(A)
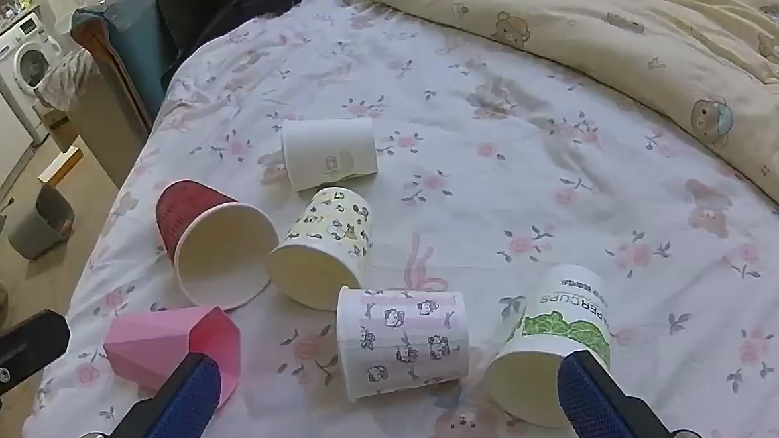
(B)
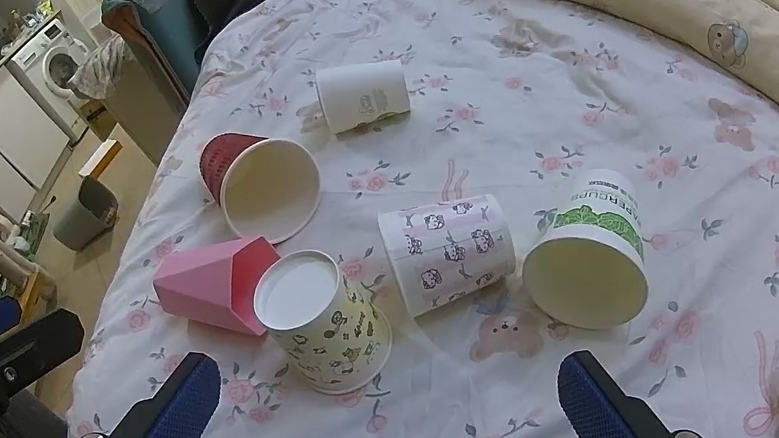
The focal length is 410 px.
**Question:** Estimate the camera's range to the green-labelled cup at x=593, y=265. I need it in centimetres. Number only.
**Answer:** 19.6

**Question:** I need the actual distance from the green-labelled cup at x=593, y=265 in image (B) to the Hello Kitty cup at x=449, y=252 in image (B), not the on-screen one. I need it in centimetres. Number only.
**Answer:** 8.0

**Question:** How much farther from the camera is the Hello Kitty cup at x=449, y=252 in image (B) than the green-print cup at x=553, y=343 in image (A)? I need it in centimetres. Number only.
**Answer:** 4.1

